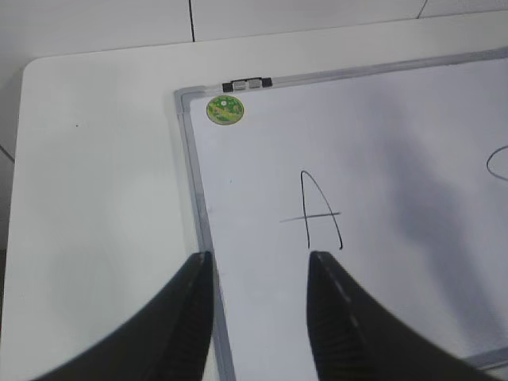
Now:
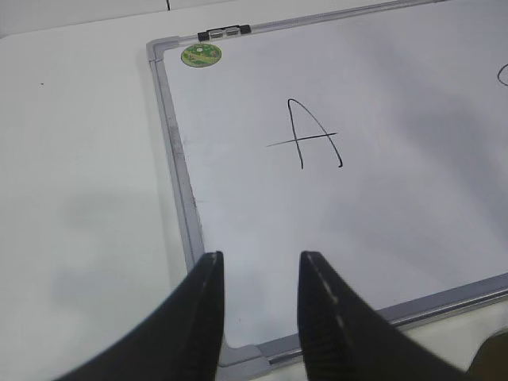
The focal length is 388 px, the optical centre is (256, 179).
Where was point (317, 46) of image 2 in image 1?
[334, 108]
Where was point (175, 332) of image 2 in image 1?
on the gripper
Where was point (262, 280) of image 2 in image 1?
[262, 357]
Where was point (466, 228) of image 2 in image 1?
[436, 323]
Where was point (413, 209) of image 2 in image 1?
[395, 299]
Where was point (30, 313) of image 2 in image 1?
hidden
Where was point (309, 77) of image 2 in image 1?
[323, 146]
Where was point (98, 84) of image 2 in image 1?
[129, 138]
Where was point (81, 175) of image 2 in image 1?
[116, 239]
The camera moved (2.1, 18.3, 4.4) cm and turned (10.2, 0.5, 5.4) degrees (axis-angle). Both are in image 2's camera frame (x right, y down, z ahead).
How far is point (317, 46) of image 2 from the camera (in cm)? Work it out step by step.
In image 1: (334, 108)
Lens distortion: small
With the camera's turn undone = (334, 108) rotated by (-10.2, -0.5, -5.4) degrees = (325, 171)
Disparity in y = 171 − 46 = 125 px
Pixels from centre = 171 − 179 = -8 px
Depth = (focal length × move down − pixels from centre × move ahead) / disparity = (388 × 18.3 − (-8) × 4.4) / 125 = (7100.4 − (-35.2)) / 125 = 7135.6 / 125 = 57.1 cm
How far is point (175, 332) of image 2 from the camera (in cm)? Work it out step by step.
In image 1: it moves with the camera, so can't triangulate
Estimated depth ≈ 7.5 cm
